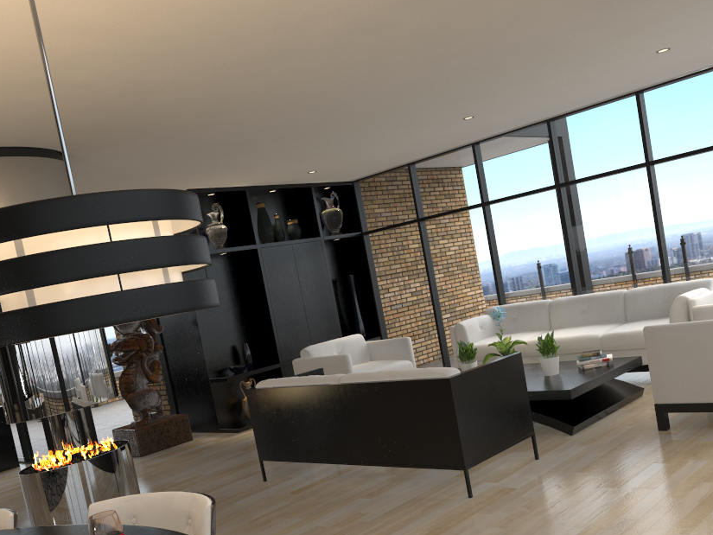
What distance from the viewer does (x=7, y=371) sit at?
5.18 m

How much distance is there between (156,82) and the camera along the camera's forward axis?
14.8 feet

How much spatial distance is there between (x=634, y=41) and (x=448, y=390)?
2954 millimetres

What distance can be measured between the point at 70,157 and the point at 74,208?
4.82m

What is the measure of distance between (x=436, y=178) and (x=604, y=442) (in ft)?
16.0

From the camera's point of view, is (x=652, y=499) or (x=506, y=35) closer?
(x=652, y=499)

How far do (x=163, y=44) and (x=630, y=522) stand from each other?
331 centimetres

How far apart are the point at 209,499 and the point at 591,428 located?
393 centimetres

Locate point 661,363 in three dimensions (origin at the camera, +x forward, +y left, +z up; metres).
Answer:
(5.17, -2.10, -0.66)

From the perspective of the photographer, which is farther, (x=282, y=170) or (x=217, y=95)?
(x=282, y=170)

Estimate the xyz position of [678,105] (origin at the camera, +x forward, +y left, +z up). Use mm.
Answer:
(7378, -3061, 1532)

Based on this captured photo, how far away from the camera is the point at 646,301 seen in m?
7.37

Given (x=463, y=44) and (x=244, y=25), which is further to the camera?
(x=463, y=44)

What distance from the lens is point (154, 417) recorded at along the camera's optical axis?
28.1ft

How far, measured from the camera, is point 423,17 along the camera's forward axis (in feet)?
14.0

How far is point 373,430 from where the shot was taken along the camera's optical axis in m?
5.00

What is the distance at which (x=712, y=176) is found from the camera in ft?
23.7

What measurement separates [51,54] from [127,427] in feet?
17.8

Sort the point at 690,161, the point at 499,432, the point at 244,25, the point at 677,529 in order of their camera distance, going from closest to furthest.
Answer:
the point at 677,529, the point at 244,25, the point at 499,432, the point at 690,161

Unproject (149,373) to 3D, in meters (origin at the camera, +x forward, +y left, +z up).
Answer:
(8.43, 2.30, -1.18)

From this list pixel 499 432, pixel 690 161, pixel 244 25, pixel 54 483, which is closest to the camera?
pixel 244 25

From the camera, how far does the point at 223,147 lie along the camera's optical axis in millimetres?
6643

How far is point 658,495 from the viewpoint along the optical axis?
3933mm
